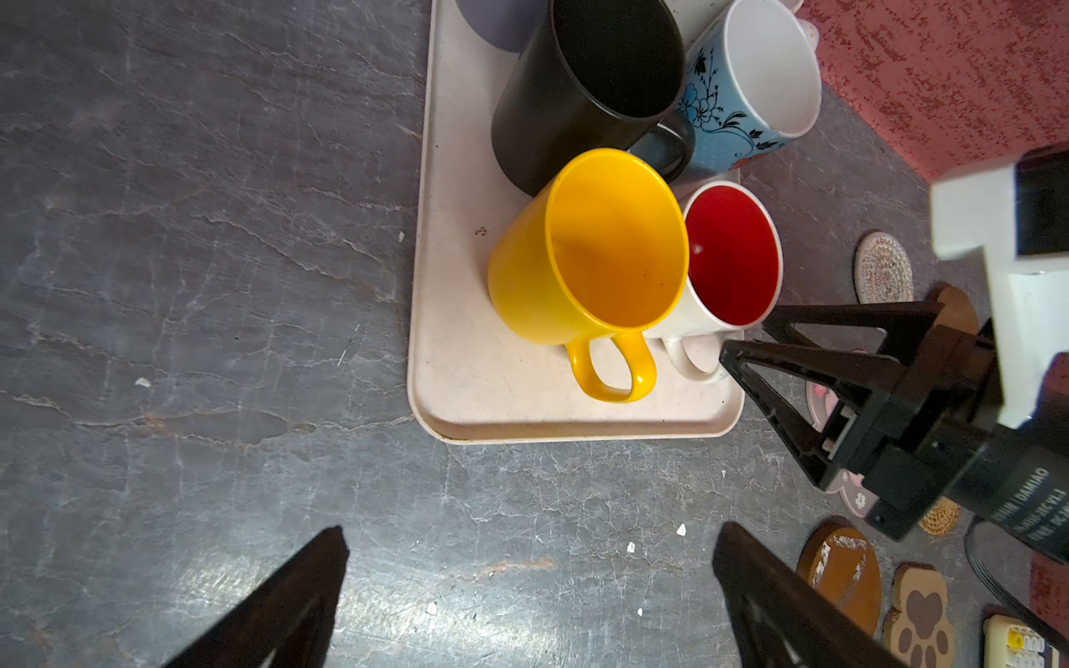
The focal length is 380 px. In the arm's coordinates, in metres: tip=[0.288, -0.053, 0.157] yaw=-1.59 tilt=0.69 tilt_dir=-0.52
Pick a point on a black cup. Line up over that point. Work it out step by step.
Black cup: at (621, 57)
Where the gripper would land: (437, 449)
Error right in the picture ≈ 0.091 m
Error up in the picture ≈ 0.217 m
Picture right, in the arm's axes = (cos(yaw), sin(yaw)) = (cos(-1.59), sin(-1.59)) = (-0.019, -1.000)
Picture up, in the arm's axes = (-sin(yaw), cos(yaw)) = (1.000, -0.019)
Move = error right * picture right + error up * picture up = 0.091 * (-0.019, -1.000) + 0.217 * (1.000, -0.019) = (0.215, -0.095) m
Target = tip + move = (0.288, -0.053) + (0.215, -0.095) = (0.503, -0.148) m
Length of the move = sqrt(0.215^2 + (-0.095)^2) = 0.235 m
Lined up to begin with (within 0.02 m)? 0.235 >= 0.02, so no
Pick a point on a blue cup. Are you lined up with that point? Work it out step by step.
Blue cup: at (759, 68)
Where the gripper would land: (437, 449)
Error right in the picture ≈ 0.175 m
Error up in the picture ≈ 0.217 m
Picture right, in the arm's axes = (cos(yaw), sin(yaw)) = (cos(-1.59), sin(-1.59)) = (-0.019, -1.000)
Picture up, in the arm's axes = (-sin(yaw), cos(yaw)) = (1.000, -0.019)
Move = error right * picture right + error up * picture up = 0.175 * (-0.019, -1.000) + 0.217 * (1.000, -0.019) = (0.214, -0.179) m
Target = tip + move = (0.288, -0.053) + (0.214, -0.179) = (0.502, -0.232) m
Length of the move = sqrt(0.214^2 + (-0.179)^2) = 0.279 m
Lined up (within 0.02 m)? 0.279 >= 0.02, so no
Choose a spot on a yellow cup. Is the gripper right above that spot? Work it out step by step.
Yellow cup: at (565, 302)
Where the gripper would land: (437, 449)
Error right in the picture ≈ 0.039 m
Error up in the picture ≈ 0.070 m
Picture right, in the arm's axes = (cos(yaw), sin(yaw)) = (cos(-1.59), sin(-1.59)) = (-0.019, -1.000)
Picture up, in the arm's axes = (-sin(yaw), cos(yaw)) = (1.000, -0.019)
Move = error right * picture right + error up * picture up = 0.039 * (-0.019, -1.000) + 0.070 * (1.000, -0.019) = (0.069, -0.040) m
Target = tip + move = (0.288, -0.053) + (0.069, -0.040) = (0.357, -0.093) m
Length of the move = sqrt(0.069^2 + (-0.040)^2) = 0.080 m
Lined up (within 0.02 m)? 0.080 >= 0.02, so no
